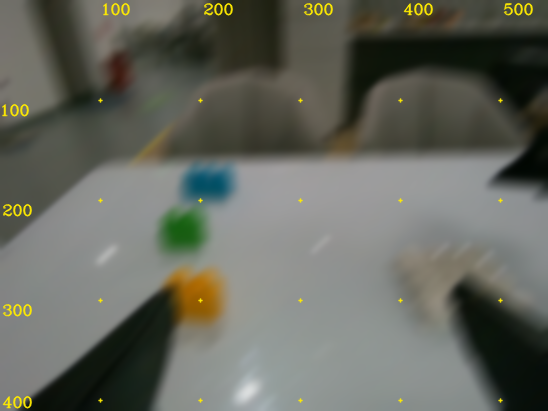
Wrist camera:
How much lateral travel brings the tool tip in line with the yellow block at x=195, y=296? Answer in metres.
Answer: Best guess: 0.101 m left.
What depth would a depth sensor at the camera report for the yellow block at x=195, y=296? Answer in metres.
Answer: Roughly 0.404 m.
